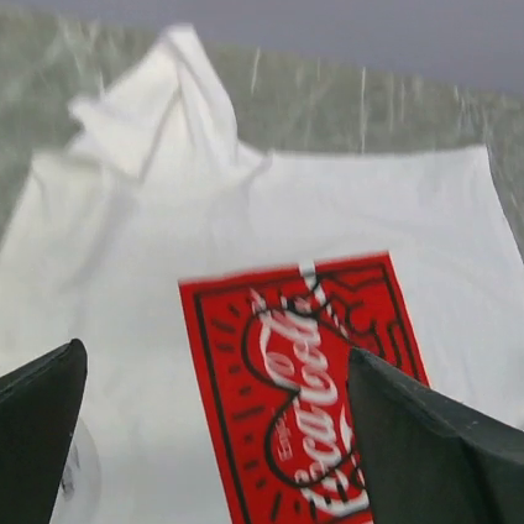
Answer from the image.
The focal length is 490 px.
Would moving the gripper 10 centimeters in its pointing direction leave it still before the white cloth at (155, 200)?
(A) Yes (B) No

(A) Yes

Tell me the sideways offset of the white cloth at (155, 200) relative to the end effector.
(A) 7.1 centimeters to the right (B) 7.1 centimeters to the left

(B) 7.1 centimeters to the left

